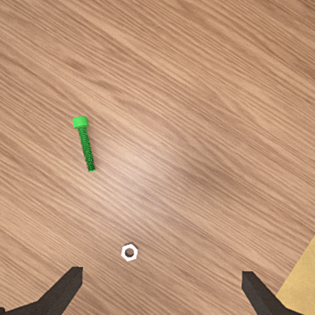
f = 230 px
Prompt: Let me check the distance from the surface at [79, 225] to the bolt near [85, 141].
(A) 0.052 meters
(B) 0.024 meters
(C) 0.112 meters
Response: C

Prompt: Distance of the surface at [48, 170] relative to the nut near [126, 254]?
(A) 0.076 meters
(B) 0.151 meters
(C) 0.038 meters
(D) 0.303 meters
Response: B

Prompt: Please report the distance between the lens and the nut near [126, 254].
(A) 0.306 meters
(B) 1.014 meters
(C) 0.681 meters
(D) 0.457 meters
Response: A

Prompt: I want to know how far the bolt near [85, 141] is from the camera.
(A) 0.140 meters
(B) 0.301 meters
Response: B

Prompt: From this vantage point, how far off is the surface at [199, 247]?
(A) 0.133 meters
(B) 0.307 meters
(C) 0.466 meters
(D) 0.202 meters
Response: B

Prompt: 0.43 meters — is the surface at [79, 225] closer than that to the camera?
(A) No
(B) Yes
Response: B

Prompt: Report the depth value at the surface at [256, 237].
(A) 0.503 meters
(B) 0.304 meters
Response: B

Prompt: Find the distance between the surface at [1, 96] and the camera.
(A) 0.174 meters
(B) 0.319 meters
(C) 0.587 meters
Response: B

